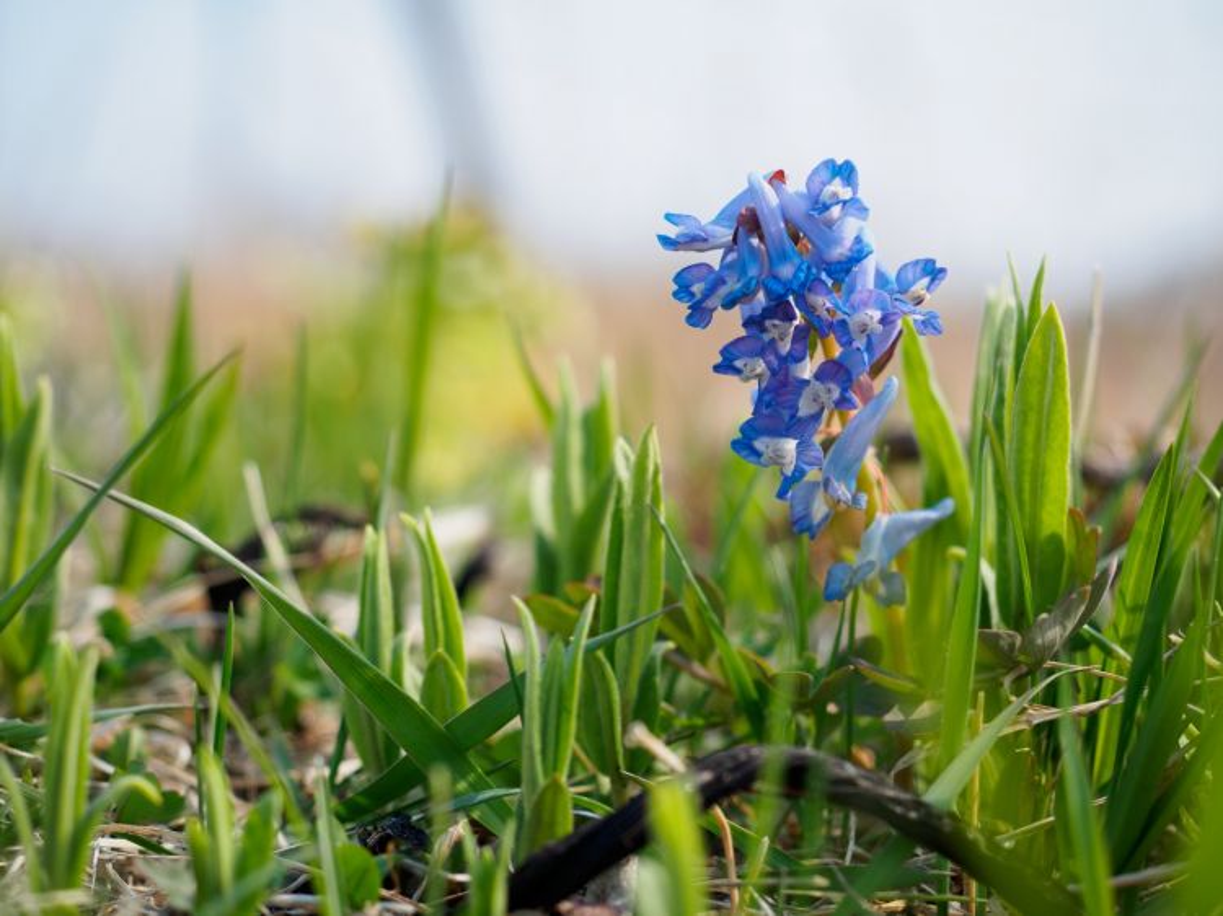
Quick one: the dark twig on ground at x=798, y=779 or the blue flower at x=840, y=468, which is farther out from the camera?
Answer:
Given the blue flower at x=840, y=468 and the dark twig on ground at x=798, y=779, the farther one from the lens is the blue flower.
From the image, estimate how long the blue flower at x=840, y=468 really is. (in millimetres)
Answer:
The actual length of the blue flower at x=840, y=468 is close to 22 mm.
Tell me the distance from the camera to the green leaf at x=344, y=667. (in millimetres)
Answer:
The range from the camera to the green leaf at x=344, y=667 is 220 mm.
